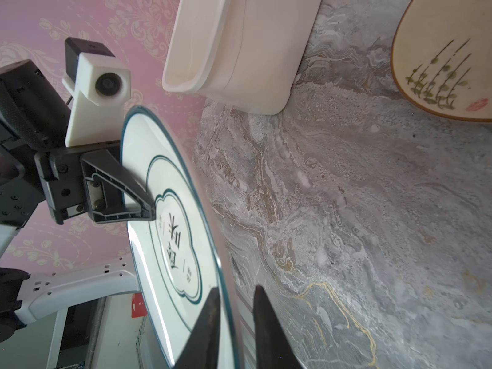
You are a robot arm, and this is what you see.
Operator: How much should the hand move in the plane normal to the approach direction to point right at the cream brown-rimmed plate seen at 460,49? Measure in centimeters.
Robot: 22.2 right; 10.5 up
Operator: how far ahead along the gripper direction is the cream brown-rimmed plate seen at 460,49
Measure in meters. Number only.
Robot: 0.177
